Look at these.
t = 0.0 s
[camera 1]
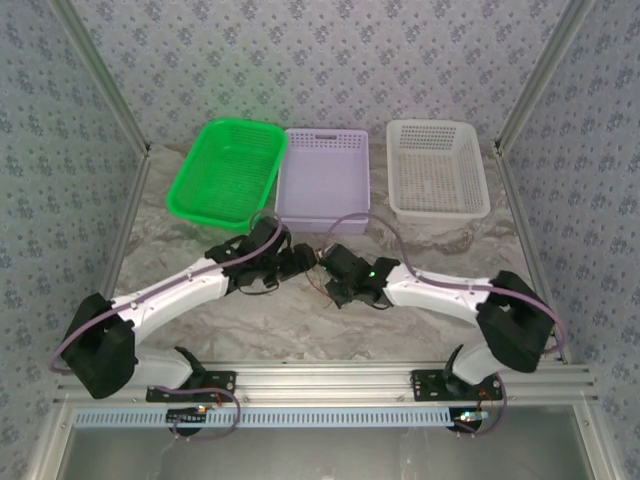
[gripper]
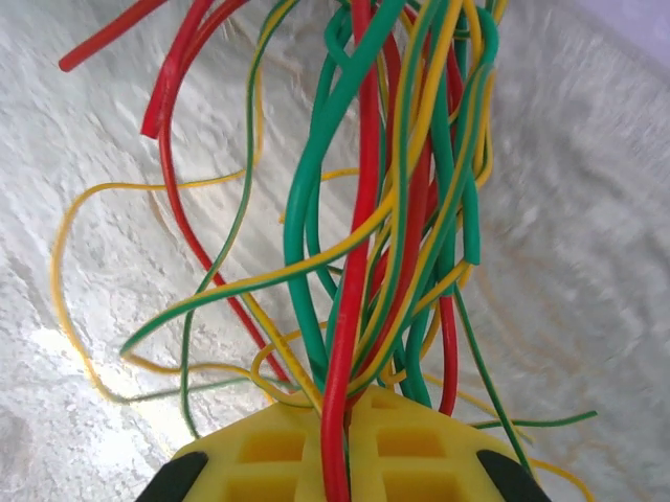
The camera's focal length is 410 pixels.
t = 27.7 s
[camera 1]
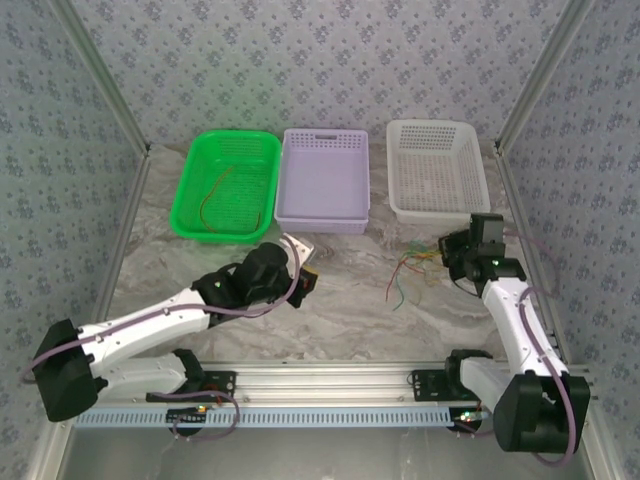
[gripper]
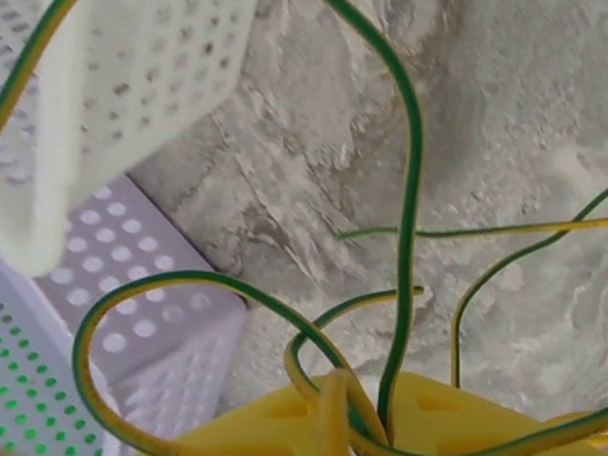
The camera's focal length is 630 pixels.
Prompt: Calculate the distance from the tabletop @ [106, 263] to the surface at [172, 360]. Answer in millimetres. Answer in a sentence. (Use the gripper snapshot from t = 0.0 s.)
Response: The real-world distance between the tabletop @ [106, 263] and the surface at [172, 360] is approximately 46 millimeters.

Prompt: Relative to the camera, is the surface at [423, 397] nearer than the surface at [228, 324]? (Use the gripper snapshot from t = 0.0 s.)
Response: Yes

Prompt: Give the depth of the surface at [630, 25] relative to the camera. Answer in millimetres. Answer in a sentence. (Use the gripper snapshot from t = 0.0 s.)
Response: In camera coordinates, the surface at [630, 25] has a depth of 163 millimeters.

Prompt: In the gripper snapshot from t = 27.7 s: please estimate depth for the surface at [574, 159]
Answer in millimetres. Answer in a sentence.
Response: The surface at [574, 159] has a depth from the camera of 178 millimeters.

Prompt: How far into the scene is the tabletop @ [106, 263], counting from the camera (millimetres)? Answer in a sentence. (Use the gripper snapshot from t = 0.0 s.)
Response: Relative to the camera, the tabletop @ [106, 263] sits at a depth of 159 millimeters.

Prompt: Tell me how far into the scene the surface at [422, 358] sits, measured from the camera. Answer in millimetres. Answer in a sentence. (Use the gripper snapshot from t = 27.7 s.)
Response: From the lens, the surface at [422, 358] is about 251 millimeters away.

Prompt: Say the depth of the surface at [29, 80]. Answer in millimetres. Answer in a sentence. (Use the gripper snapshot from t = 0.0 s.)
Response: The camera sees the surface at [29, 80] at a depth of 164 millimeters.

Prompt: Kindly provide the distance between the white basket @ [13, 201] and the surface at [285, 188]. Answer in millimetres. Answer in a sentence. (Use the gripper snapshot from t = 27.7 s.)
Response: Between the white basket @ [13, 201] and the surface at [285, 188], the distance is 105 millimeters.

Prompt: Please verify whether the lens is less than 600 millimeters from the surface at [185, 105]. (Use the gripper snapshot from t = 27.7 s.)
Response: Yes

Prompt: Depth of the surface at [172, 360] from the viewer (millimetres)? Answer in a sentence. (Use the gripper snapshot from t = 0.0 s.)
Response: From the lens, the surface at [172, 360] is about 157 millimeters away.

